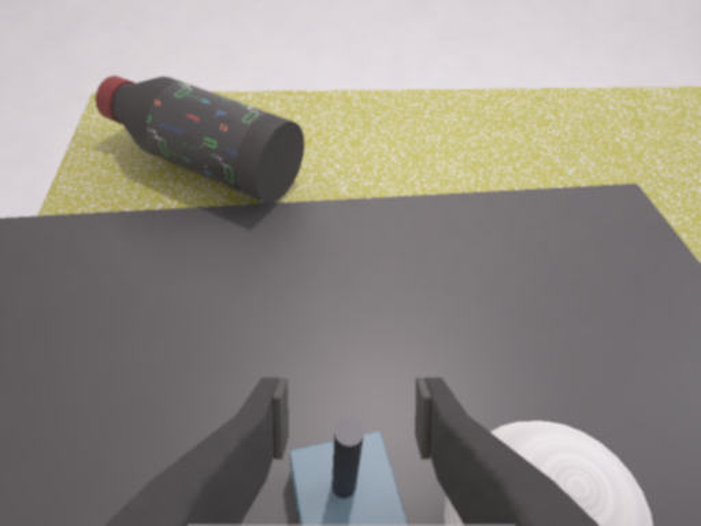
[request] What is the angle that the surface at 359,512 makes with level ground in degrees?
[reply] 0
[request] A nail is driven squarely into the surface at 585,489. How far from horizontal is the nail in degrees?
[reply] 84
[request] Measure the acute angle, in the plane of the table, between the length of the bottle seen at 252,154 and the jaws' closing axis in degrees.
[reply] 29
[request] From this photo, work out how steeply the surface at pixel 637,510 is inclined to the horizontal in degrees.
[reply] 38
